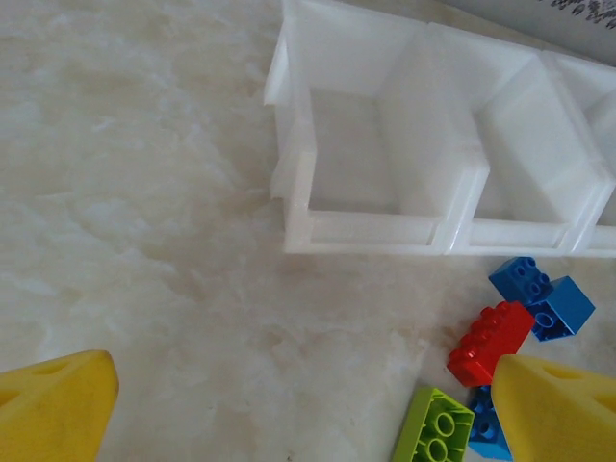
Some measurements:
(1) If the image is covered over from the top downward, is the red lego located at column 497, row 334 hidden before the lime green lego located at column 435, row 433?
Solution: Yes.
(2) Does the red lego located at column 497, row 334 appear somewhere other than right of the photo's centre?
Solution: No.
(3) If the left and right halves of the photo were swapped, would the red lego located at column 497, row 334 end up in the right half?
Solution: No.
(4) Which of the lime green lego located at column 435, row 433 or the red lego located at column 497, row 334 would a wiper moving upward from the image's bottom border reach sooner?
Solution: The lime green lego.
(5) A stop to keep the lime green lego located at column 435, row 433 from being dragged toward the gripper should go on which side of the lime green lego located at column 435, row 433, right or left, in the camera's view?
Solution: Left.
